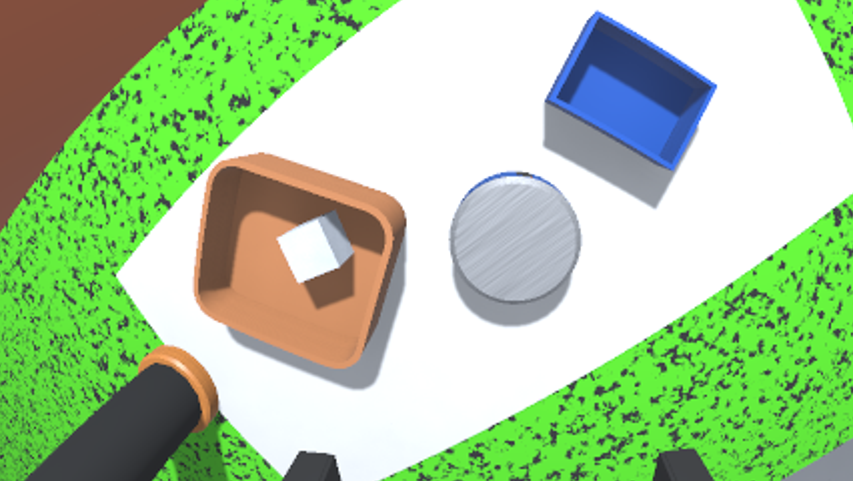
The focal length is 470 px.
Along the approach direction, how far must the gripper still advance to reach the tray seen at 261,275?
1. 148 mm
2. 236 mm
2
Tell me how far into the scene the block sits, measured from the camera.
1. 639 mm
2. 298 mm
2
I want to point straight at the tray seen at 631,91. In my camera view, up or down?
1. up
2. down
1
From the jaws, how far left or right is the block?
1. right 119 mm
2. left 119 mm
2
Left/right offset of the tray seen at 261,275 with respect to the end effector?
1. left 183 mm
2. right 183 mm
1
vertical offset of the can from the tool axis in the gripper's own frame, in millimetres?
up 2 mm
